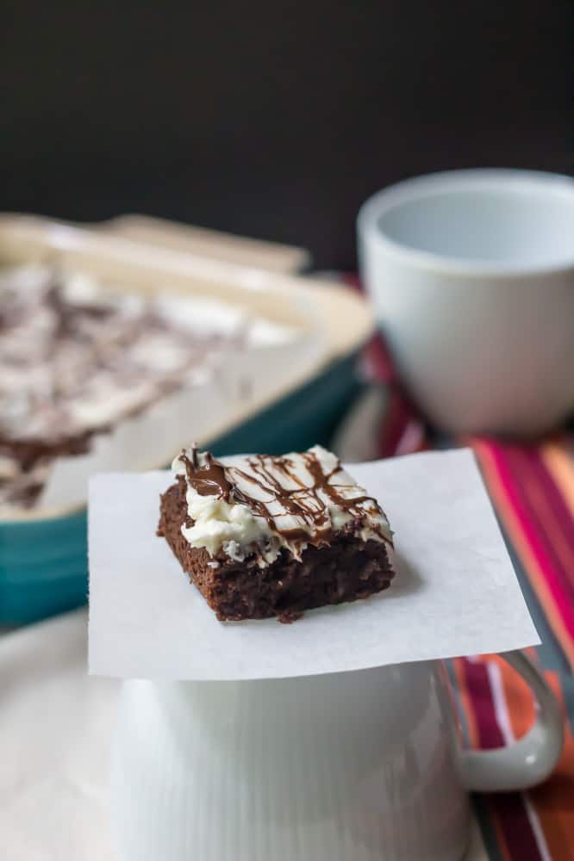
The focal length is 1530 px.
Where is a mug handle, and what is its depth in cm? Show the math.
Pixel: (522, 751)
Endpoints: (493, 790), (548, 687)
Size in pixels = √((548 − 493)² + (790 − 687)²) = 117 px
Actual size ≈ 3.1 cm
Depth = focal length × actual size / size in pixels = 1530 × 3.1 / 117 = 40.5 cm
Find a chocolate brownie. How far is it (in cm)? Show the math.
Pixel: (275, 534)
Endpoints: (161, 511), (387, 554)
Size in pixels = √((387 − 161)² + (554 − 511)²) = 230 px
Actual size ≈ 5.5 cm
Depth = focal length × actual size / size in pixels = 1530 × 5.5 / 230 = 36.6 cm
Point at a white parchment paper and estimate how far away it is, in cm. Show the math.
Pixel: (327, 639)
Endpoints: (92, 604), (513, 570)
Size in pixels = √((513 − 92)² + (604 − 570)²) = 422 px
Actual size ≈ 10.0 cm
Depth = focal length × actual size / size in pixels = 1530 × 10.0 / 422 = 36.3 cm
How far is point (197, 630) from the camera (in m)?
0.35
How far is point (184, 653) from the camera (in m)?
0.34
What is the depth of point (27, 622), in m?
0.51
